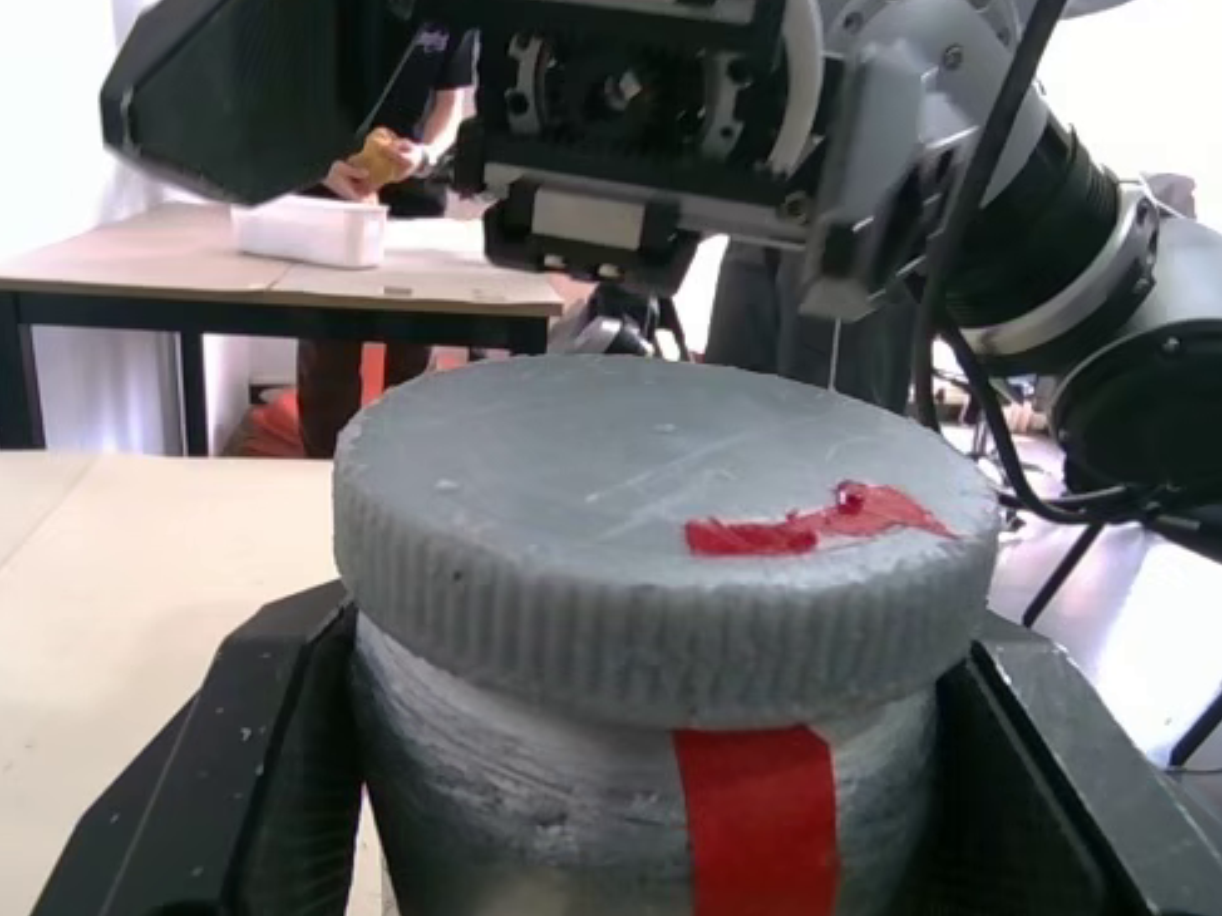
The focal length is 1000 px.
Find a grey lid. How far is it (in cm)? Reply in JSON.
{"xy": [513, 495], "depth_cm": 6.9}
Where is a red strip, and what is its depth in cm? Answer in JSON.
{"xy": [759, 789], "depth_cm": 6.4}
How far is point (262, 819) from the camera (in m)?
0.07
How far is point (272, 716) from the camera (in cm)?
7.2
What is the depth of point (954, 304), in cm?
27.9
